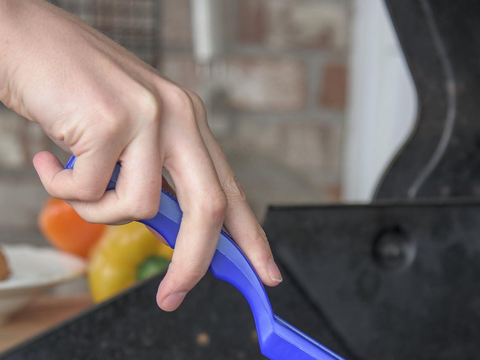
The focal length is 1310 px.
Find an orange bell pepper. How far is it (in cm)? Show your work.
Location: (68, 228)
Edge pixels: (41, 209), (93, 245)
Size in pixels = sqrt((93 - 41)**2 + (245 - 209)**2) = 63 px
Real size ~ 6.0 cm
Distance from the camera = focal length * real size / size in pixels = 1310 * 6.0 / 63 = 124.8 cm
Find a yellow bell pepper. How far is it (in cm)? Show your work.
Location: (125, 259)
Edge pixels: (88, 283), (157, 239)
Size in pixels = sqrt((157 - 88)**2 + (283 - 239)**2) = 82 px
Real size ~ 7.4 cm
Distance from the camera = focal length * real size / size in pixels = 1310 * 7.4 / 82 = 118.2 cm
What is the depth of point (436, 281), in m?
0.940
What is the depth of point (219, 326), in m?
0.895
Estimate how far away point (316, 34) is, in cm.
166.9
